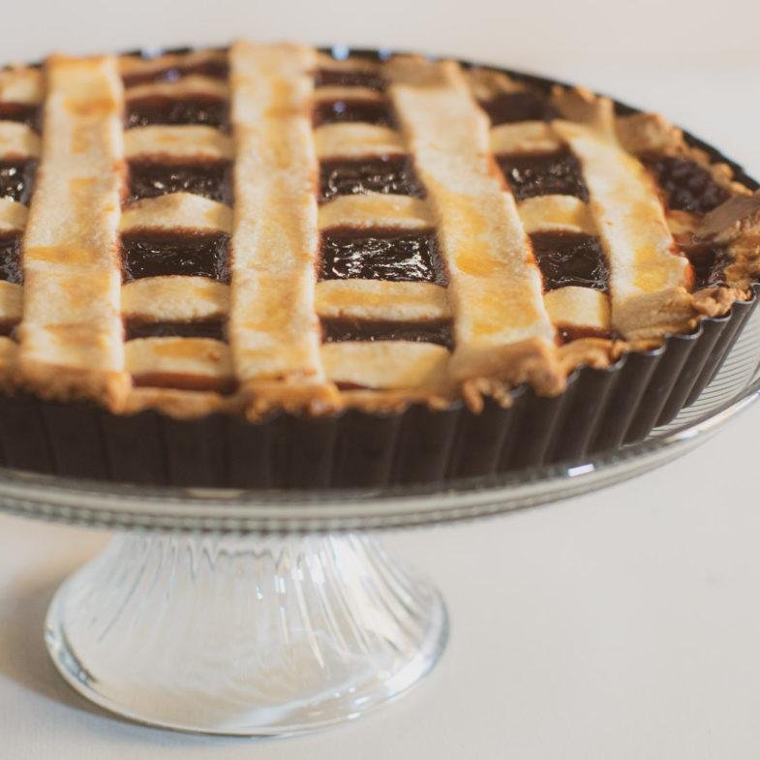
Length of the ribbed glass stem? around 107 mm
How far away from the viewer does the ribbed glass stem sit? around 594 mm
